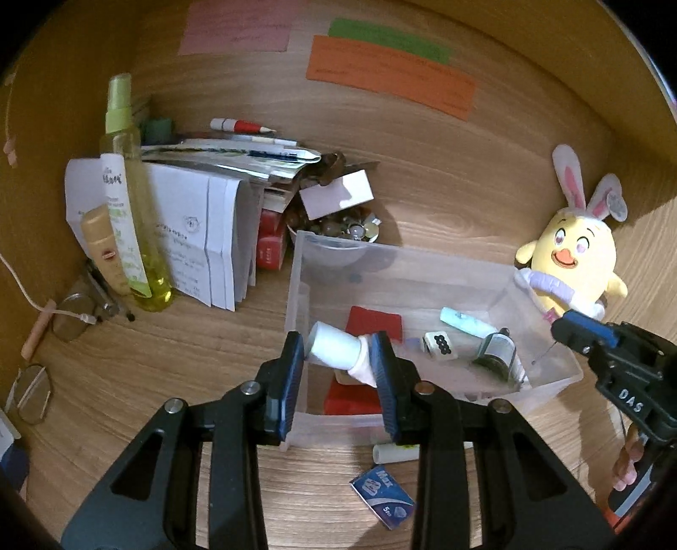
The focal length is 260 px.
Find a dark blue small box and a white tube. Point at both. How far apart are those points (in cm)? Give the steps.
Dark blue small box: pixel (372, 484), depth ~ 13.2 cm
White tube: pixel (330, 346), depth ~ 11.3 cm
Difference across the image ~ 11.3 cm
Depth difference = 13.2 - 11.3 = 1.9 cm
Straight-line distance = sqrt(difference across the image**2 + depth difference**2) = sqrt(11.3**2 + 1.9**2) = 11.5 cm
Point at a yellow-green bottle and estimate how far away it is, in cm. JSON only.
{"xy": [125, 180], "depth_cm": 13.4}
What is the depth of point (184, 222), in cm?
18.3
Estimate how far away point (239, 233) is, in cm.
20.0
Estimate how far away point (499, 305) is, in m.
0.28
